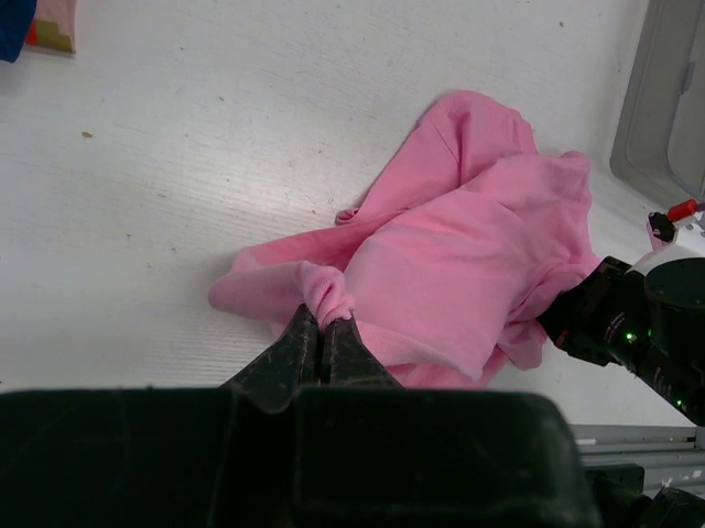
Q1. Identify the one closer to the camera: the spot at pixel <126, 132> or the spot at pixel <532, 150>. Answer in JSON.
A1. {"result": "spot at pixel <126, 132>"}

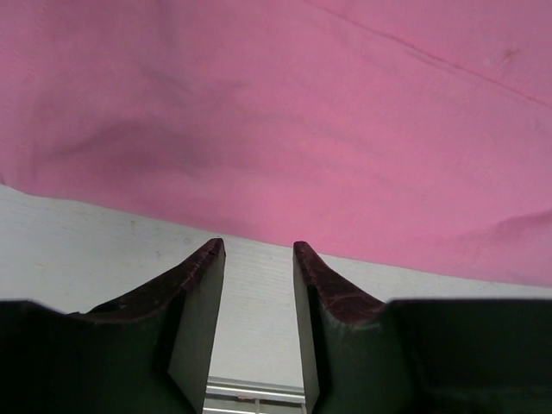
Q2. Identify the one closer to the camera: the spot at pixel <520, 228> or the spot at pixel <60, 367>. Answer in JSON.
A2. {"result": "spot at pixel <60, 367>"}

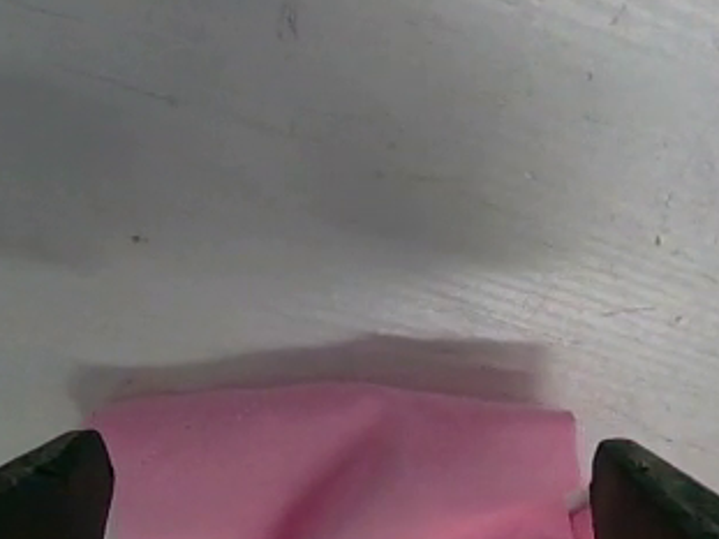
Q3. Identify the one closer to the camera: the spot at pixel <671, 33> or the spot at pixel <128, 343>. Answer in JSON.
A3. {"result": "spot at pixel <671, 33>"}

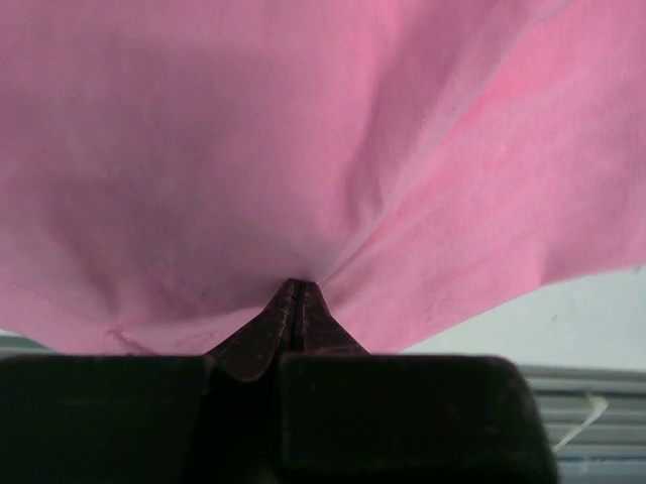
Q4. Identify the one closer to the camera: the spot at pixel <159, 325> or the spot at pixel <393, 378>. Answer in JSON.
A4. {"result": "spot at pixel <393, 378>"}

